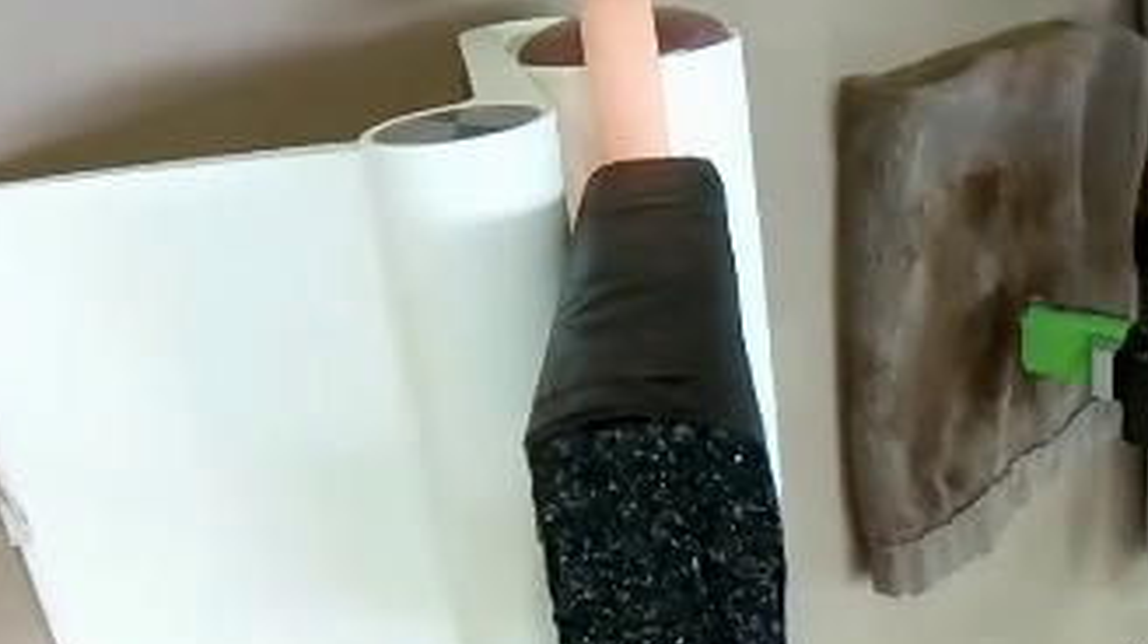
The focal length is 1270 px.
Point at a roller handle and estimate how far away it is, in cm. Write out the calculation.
Location: (666, 512)
Edges: (533, 512), (772, 475)
Size in pixels = √((772 − 533)² + (512 − 475)²) = 242 px
Real size ≈ 2.1 cm
Depth = focal length × real size / size in pixels = 1270 × 2.1 / 242 = 11.0 cm
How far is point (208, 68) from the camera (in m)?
0.223
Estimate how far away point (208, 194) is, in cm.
18.0
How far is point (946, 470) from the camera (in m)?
0.397
